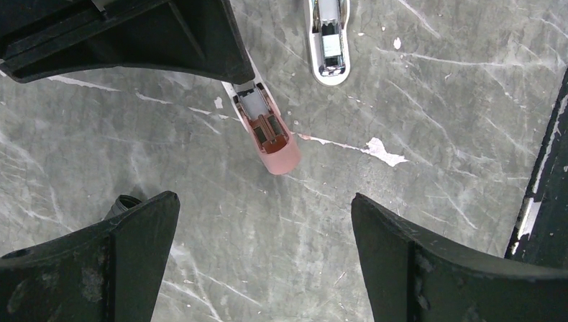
**Question:** depth from camera for the point at 197,114
In mm, please. Answer in a sentence.
**Answer:** From the lens, the point at 197,114 is about 235 millimeters away.

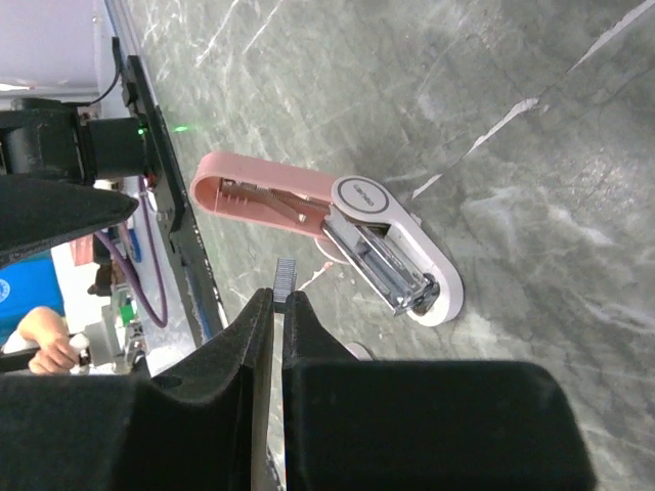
**Question:** depth from camera for the point at 541,255
In mm, please. Answer in a sentence.
**Answer:** From the lens, the point at 541,255 is about 134 millimeters away.

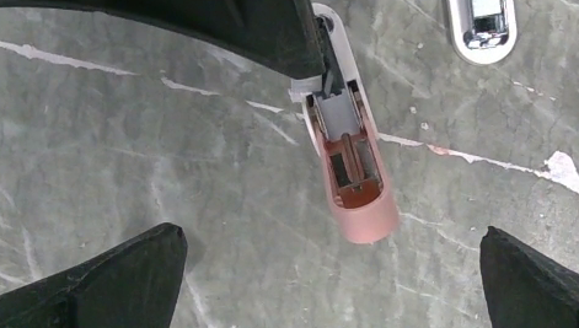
**Question:** depth from camera for the point at 291,11
In mm, please. Answer in a sentence.
**Answer:** From the lens, the point at 291,11 is about 182 millimeters away.

